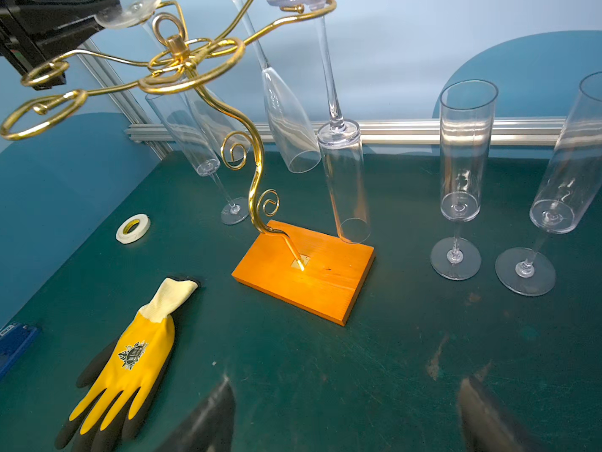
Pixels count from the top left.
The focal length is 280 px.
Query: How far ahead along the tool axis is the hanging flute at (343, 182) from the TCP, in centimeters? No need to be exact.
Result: 24
